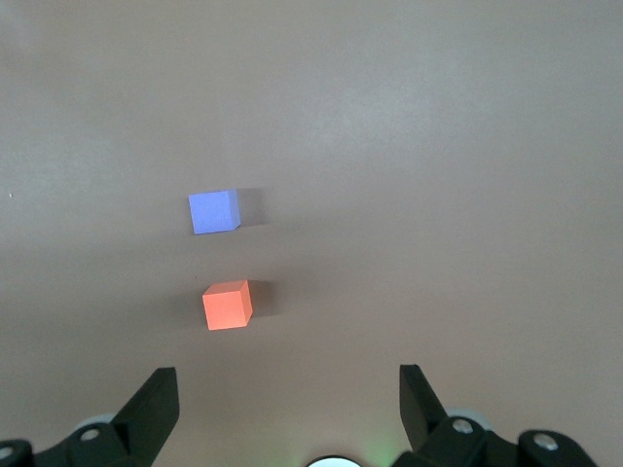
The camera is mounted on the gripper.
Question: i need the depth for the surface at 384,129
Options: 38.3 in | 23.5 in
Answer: 23.5 in

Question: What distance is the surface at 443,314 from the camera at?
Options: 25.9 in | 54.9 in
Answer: 25.9 in

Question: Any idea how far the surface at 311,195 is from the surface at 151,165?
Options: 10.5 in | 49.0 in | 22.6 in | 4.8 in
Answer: 10.5 in

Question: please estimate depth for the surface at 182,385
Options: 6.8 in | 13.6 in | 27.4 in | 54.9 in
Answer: 27.4 in

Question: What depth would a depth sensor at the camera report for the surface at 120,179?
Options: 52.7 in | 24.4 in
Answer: 24.4 in

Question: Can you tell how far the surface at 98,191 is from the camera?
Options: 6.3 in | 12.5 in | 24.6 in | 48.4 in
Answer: 24.6 in

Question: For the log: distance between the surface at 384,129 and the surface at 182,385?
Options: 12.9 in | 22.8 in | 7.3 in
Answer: 22.8 in

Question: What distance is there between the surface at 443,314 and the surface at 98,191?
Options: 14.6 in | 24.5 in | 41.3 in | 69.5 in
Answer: 24.5 in

